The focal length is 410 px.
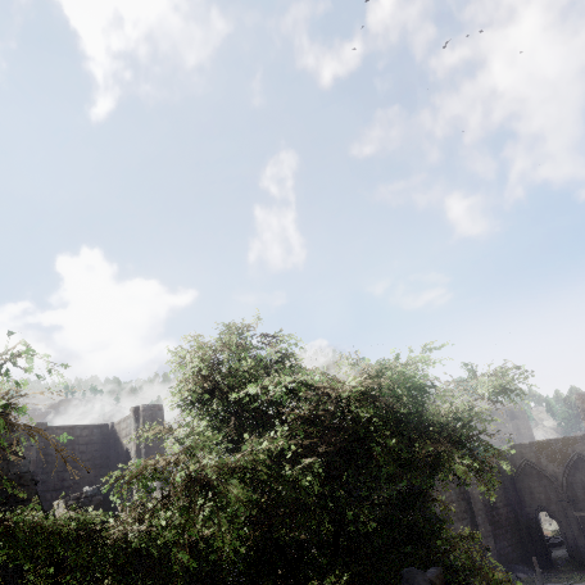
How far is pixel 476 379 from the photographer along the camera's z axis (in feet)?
43.3

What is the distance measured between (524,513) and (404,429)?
3598cm

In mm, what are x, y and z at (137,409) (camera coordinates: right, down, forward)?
(-8636, 6718, 22175)

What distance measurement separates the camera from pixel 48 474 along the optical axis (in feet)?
72.2

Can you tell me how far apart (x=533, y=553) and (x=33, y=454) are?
129 ft

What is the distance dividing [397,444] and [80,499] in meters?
12.2

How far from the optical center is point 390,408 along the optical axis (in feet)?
29.9

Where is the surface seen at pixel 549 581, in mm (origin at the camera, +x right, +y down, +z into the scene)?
(18674, 21338, 29338)

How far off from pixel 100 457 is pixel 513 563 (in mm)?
33856

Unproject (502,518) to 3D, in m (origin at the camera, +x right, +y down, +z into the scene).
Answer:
(18.01, 19.85, 34.92)

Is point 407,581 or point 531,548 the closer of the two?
point 407,581

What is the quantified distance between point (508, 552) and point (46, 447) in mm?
36401

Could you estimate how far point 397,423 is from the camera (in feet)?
31.6

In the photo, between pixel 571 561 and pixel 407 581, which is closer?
pixel 407 581

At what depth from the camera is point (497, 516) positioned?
114 feet

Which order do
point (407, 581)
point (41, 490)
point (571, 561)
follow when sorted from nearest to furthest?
point (407, 581)
point (41, 490)
point (571, 561)

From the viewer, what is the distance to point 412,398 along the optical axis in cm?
970

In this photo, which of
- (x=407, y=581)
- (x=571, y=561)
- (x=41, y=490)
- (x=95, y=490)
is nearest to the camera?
(x=407, y=581)

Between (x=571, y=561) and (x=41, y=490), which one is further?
(x=571, y=561)

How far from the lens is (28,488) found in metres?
13.9

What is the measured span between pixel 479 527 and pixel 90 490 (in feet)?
104

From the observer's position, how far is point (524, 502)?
36.1 meters

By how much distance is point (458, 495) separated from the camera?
34.0 meters
